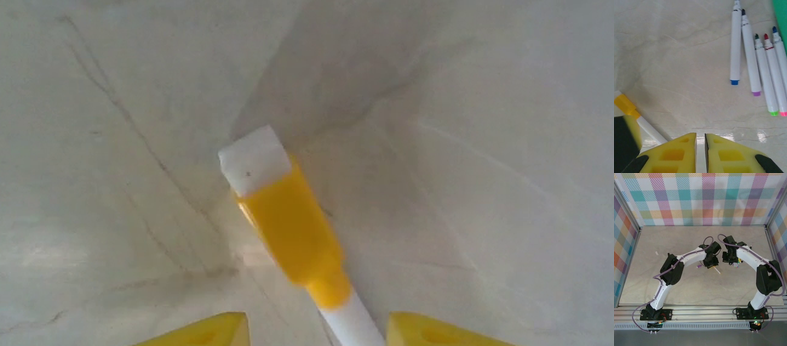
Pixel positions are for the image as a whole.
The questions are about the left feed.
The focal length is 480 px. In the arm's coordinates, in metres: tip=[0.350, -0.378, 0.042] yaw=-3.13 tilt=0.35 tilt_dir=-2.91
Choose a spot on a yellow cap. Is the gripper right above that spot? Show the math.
Yellow cap: at (294, 234)
Going straight down, the gripper lands at: (293, 287)
Error right in the image ≈ -0.002 m
Error up in the image ≈ 0.020 m
Image right, in the arm's axes = (cos(yaw), sin(yaw)) = (cos(-3.13), sin(-3.13)) = (-1.000, -0.012)
Image up, in the arm's axes = (-sin(yaw), cos(yaw)) = (0.012, -1.000)
Move = error right × image right + error up × image up = -0.002 × (-1.000, -0.012) + 0.020 × (0.012, -1.000) = (0.002, -0.020) m
Target = tip + move = (0.350, -0.378) + (0.002, -0.020) = (0.352, -0.398) m
Length of the move = √(0.002² + (-0.020)²) = 0.02010 m
Lined up (within 0.02 m)? 0.02010 ≥ 0.02, so no
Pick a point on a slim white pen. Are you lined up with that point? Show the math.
Slim white pen: at (359, 332)
Going straight down, the gripper lands at: (293, 287)
Error right in the image ≈ 0.014 m
Error up in the image ≈ -0.012 m
Image right, in the arm's axes = (cos(yaw), sin(yaw)) = (cos(-3.13), sin(-3.13)) = (-1.000, -0.012)
Image up, in the arm's axes = (-sin(yaw), cos(yaw)) = (0.012, -1.000)
Move = error right × image right + error up × image up = 0.014 × (-1.000, -0.012) + (-0.012) × (0.012, -1.000) = (-0.014, 0.012) m
Target = tip + move = (0.350, -0.378) + (-0.014, 0.012) = (0.336, -0.366) m
Length of the move = √((-0.014)² + 0.012²) = 0.018 m
Lined up (within 0.02 m)? 0.018 < 0.02, so yes
